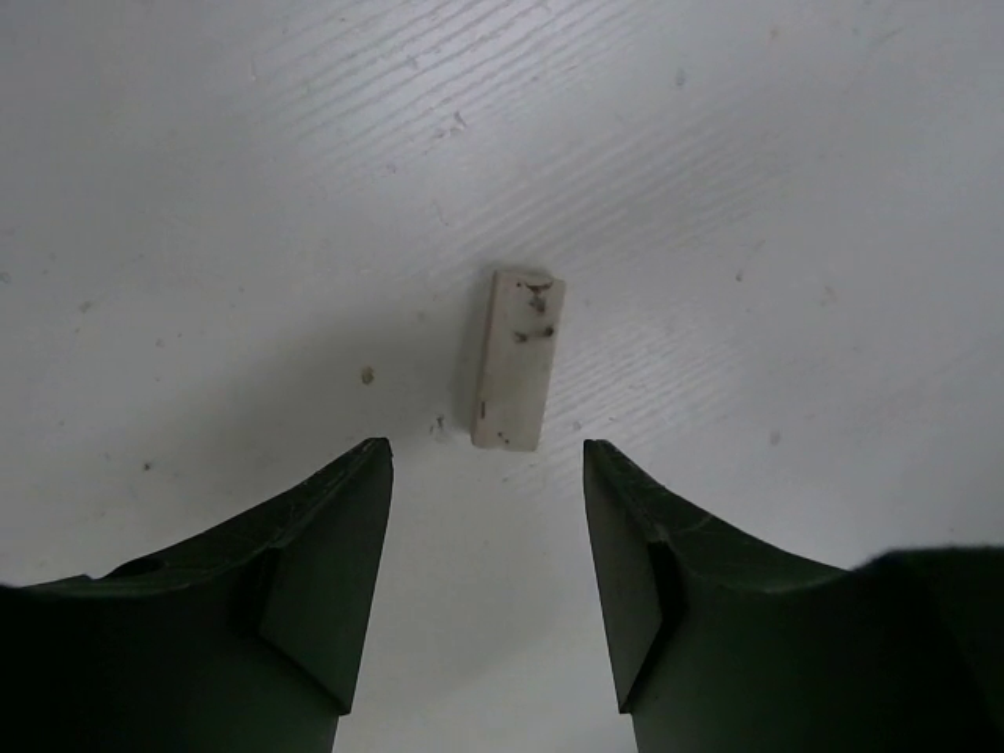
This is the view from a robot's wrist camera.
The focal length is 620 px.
Quick check: the small white block wider than 0.04 metres? No
How far does the small white block extend at its longest, in m? Leave out the unit. 0.053
